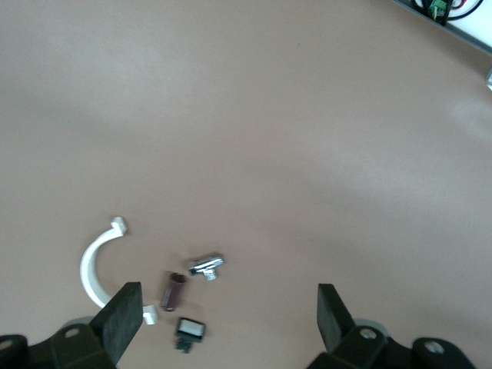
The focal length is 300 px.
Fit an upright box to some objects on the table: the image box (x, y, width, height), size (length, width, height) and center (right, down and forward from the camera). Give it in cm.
silver metal fitting: [188, 253, 36, 28]; [4.9, 4.8, 2.0]; [-6.9, 13.7, 51.8] cm
dark brown cylinder: [161, 273, 25, 38]; [6.2, 2.8, 2.7]; [-12.8, 18.8, 52.4] cm

